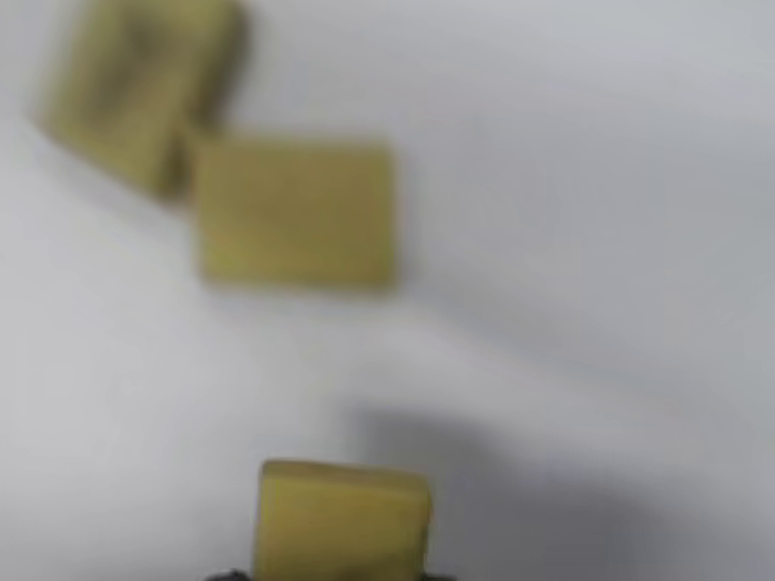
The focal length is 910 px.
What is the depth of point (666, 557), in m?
0.17
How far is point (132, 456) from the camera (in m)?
0.17
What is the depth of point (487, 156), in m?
0.16
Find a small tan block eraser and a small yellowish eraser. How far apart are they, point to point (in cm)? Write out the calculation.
Small tan block eraser: at (143, 74), depth ≈ 16.2 cm
Small yellowish eraser: at (339, 531), depth ≈ 11.3 cm
Gap in the image plane ≈ 8.1 cm
Depth gap = 16.2 − 11.3 = 4.9 cm
Straight-line distance = √(gap in the image plane² + depth gap²) = √(8.1² + 4.9²) = 9.5 cm
